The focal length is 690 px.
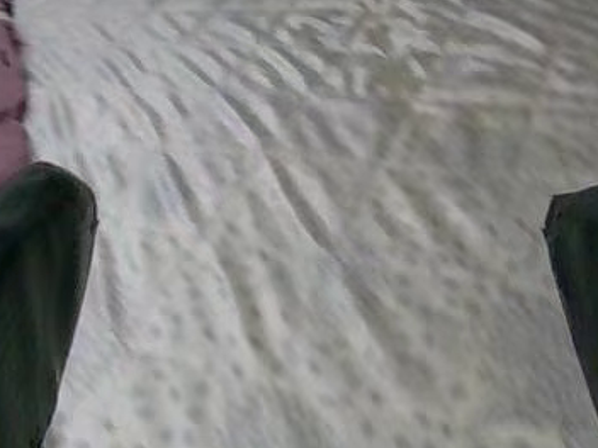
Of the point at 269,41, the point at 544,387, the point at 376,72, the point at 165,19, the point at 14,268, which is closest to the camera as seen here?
the point at 14,268

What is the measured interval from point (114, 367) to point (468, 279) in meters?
0.212

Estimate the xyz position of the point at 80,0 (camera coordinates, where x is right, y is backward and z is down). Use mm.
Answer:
(-291, -888, -297)

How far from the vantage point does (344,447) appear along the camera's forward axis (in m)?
0.344

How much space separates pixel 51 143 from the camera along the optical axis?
1.995ft

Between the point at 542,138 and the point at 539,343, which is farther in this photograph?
the point at 542,138

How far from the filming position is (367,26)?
2.299 ft

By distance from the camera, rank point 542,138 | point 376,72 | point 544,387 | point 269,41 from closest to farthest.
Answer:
point 544,387, point 542,138, point 376,72, point 269,41

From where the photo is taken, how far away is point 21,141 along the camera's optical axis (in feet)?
1.947

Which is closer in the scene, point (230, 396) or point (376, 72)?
point (230, 396)

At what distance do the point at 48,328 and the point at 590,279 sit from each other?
7.0 centimetres

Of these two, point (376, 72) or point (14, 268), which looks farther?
point (376, 72)

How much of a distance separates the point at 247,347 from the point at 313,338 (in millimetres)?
38

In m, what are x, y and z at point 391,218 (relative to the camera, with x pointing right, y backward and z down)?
(0.061, -0.466, -0.004)

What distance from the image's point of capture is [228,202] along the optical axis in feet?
1.653

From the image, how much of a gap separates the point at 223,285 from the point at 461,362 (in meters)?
0.152

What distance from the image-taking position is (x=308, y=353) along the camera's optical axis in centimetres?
39.0

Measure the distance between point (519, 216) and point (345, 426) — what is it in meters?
0.186

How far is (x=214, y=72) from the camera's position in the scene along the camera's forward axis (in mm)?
670

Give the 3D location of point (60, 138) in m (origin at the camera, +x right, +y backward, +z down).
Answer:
(-0.216, -0.612, -0.077)

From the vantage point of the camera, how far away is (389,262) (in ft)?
1.429

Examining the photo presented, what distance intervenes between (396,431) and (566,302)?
0.257 metres

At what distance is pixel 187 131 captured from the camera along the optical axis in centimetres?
59.1
